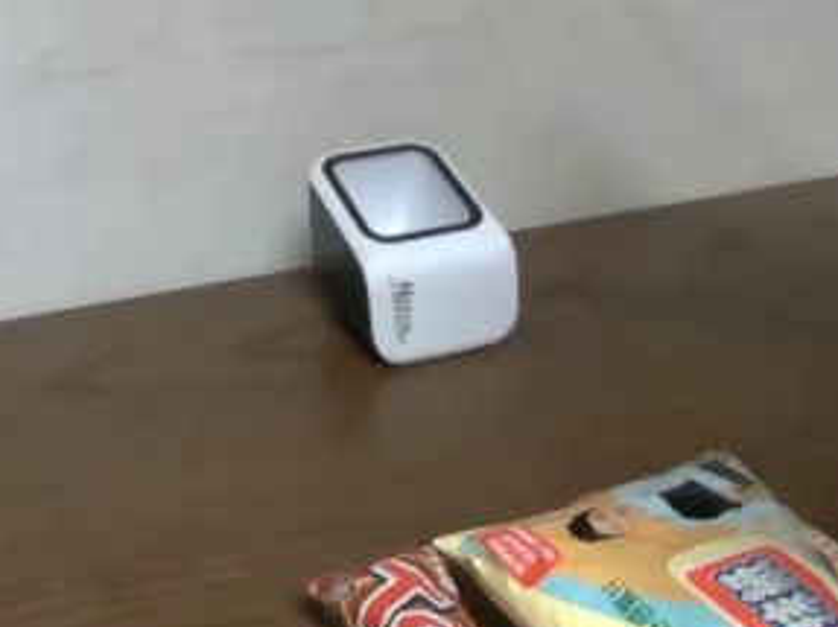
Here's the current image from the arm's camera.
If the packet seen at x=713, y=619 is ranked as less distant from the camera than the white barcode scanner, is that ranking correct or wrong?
correct
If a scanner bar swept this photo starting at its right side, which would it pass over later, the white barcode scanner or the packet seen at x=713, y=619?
the white barcode scanner
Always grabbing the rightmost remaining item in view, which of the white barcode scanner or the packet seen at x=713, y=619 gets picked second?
the white barcode scanner
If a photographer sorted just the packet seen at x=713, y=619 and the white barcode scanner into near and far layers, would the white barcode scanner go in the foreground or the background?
the background
